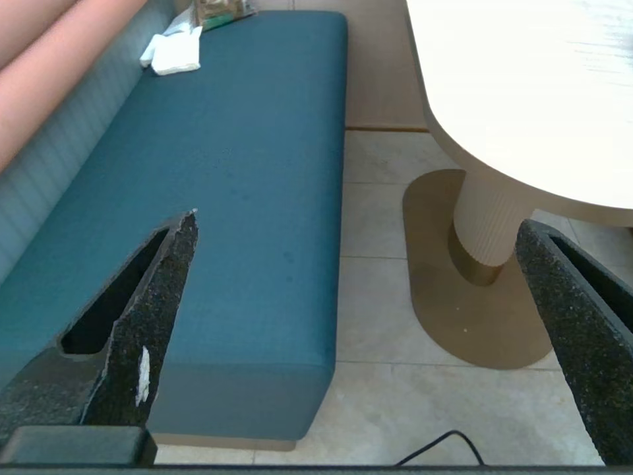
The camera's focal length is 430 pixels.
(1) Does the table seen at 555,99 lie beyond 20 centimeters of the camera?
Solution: Yes.
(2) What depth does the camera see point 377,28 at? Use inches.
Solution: 51.1 inches.
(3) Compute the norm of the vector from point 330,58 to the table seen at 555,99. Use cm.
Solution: 75.9 centimeters.
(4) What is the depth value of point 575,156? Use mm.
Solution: 376 millimeters.
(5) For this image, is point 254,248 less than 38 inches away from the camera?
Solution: Yes.
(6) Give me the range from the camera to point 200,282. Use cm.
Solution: 63.0 centimeters.
